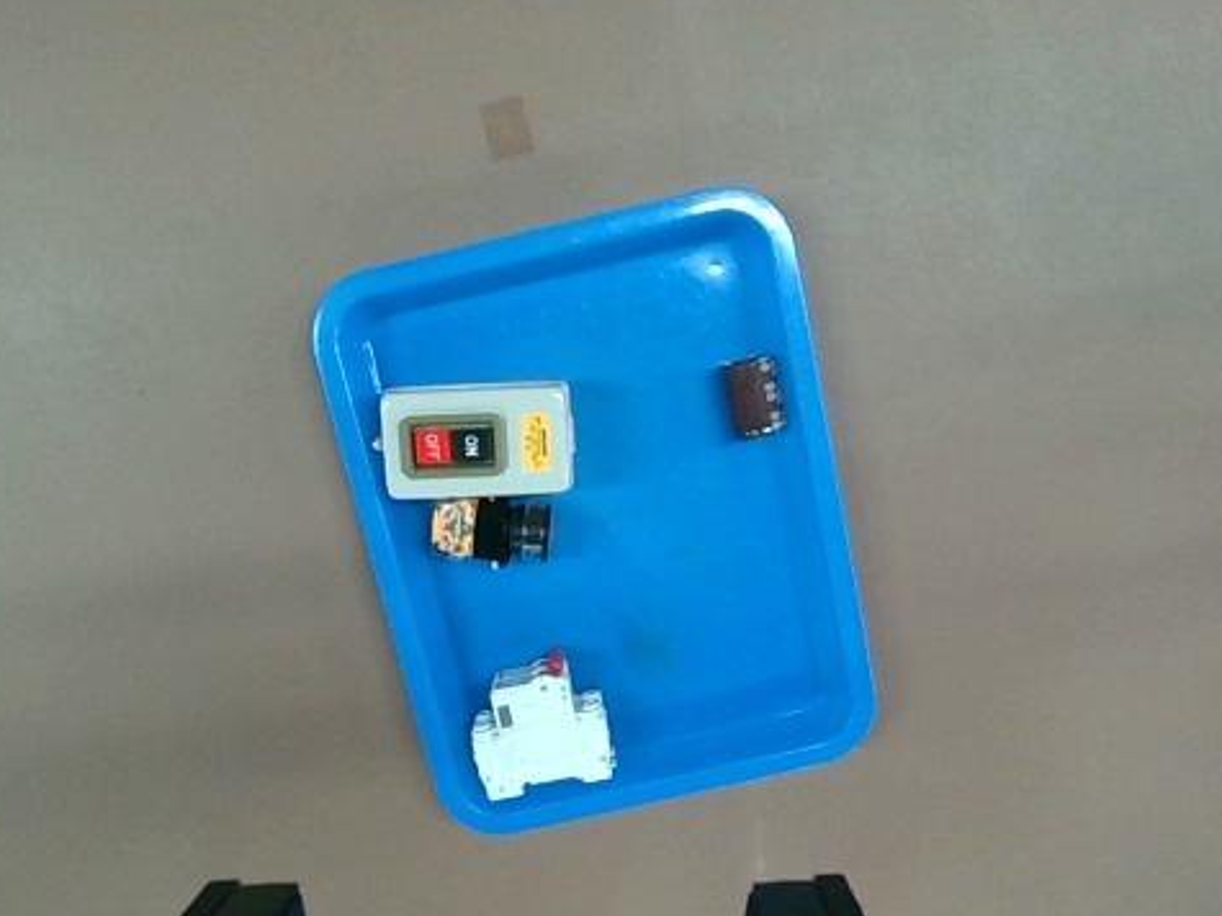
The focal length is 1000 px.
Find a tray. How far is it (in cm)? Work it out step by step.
Position in the image: (693, 590)
Endpoints: (538, 232), (668, 796)
Size in the image = √((668 - 538)² + (796 - 232)²) = 579 px
Actual size ≈ 33.2 cm
Depth = focal length · actual size / size in the image = 1000 · 33.2 / 579 = 57.3 cm
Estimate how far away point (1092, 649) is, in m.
0.615
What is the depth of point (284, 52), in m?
0.535
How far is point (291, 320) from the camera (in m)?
0.565
